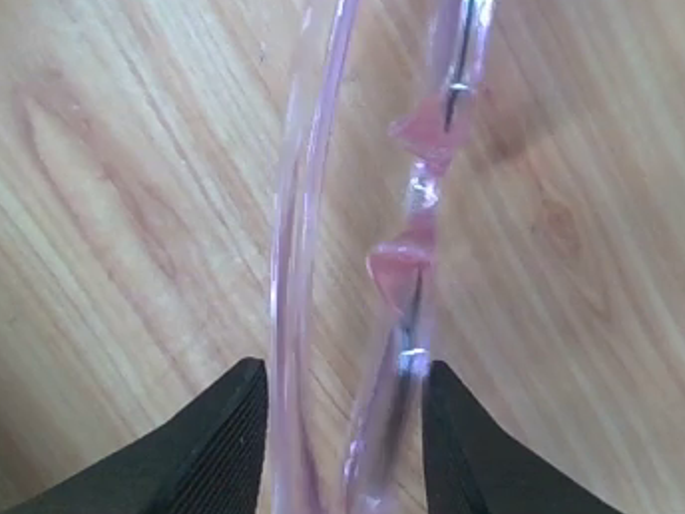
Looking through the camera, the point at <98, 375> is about 19.4 cm away.
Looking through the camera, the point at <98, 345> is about 19.2 cm away.
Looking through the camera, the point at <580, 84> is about 16.4 cm away.
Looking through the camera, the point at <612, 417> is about 18.2 cm away.
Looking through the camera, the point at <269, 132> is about 17.4 cm away.
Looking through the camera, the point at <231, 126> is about 17.4 cm away.
